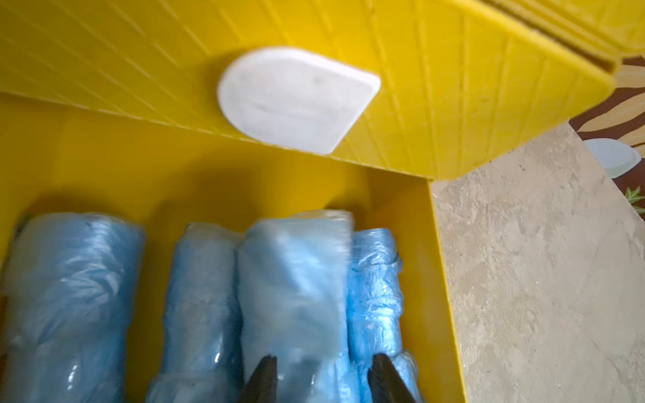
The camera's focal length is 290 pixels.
> If I drew a straight line from the drawer at (443, 310) to the pale blue roll at (293, 289), how long would it be? (Unit: m) Round it.
approx. 0.08 m
> What's the distance to the pale blue roll at (293, 289) from the camera position? (Unit: m) Round it.
approx. 0.11 m
> depth from camera for the surface at (470, 201)
(Unit: m) Round it.
approx. 0.26 m
> Is the distance from the camera to the surface at (256, 21) greater than the distance to the surface at (165, 194)?
no
> How much is the distance from the surface at (518, 321) to the surface at (165, 194)? (Unit: m) Round it.
approx. 0.28 m
> which one closer to camera, the drawer at (443, 310) or the surface at (563, 194)?
the drawer at (443, 310)
